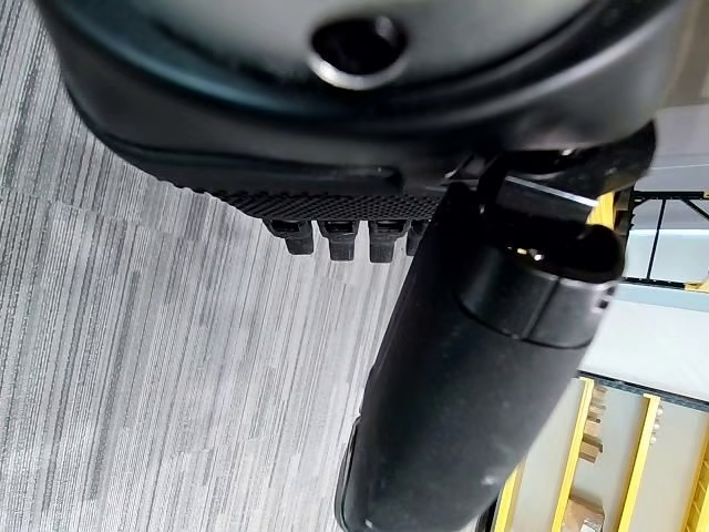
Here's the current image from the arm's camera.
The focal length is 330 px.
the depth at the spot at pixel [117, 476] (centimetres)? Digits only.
61

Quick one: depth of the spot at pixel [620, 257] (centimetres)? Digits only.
5

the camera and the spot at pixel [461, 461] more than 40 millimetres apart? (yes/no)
yes

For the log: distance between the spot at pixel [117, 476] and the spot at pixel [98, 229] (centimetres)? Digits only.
44

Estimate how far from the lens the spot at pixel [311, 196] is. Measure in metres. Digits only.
0.09

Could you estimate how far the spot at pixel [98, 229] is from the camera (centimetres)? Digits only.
53

